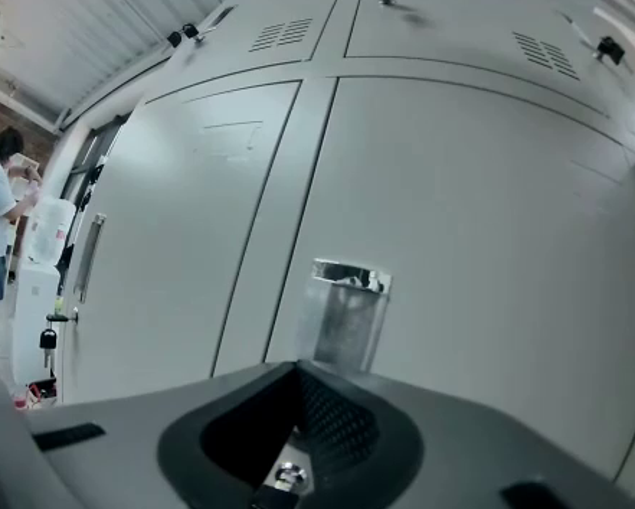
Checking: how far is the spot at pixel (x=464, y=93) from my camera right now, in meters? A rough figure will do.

0.12

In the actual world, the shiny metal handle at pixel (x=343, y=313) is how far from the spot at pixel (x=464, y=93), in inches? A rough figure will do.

7

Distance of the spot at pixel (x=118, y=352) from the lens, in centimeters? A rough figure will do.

14

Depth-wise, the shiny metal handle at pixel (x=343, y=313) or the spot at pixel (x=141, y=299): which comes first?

shiny metal handle at pixel (x=343, y=313)

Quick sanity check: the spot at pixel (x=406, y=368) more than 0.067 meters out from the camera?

Yes.

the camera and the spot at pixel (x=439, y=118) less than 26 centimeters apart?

Yes.

